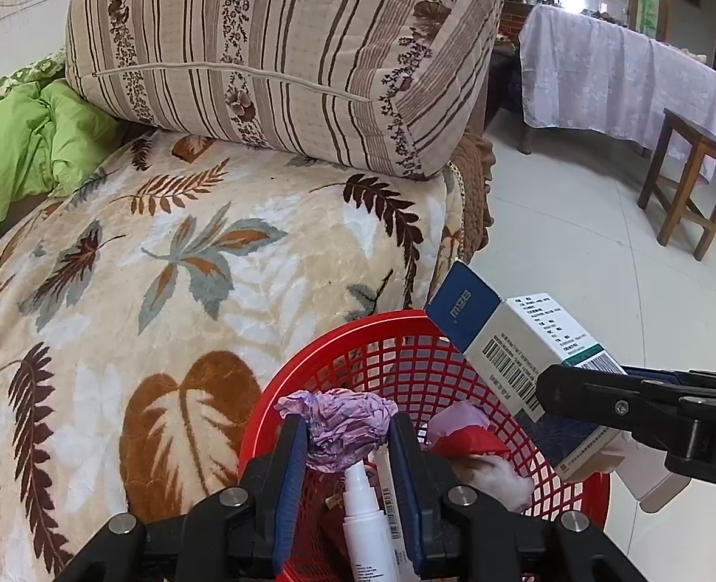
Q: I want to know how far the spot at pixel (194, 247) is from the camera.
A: Around 329mm.
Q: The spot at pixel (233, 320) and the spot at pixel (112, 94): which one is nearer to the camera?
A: The spot at pixel (233, 320) is nearer.
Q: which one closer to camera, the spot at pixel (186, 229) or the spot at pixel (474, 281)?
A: The spot at pixel (474, 281) sits closer.
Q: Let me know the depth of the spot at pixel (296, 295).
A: Maybe 283mm.
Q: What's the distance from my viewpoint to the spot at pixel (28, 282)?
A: Maybe 317mm.
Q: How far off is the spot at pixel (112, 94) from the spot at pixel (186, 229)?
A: Looks like 439mm.
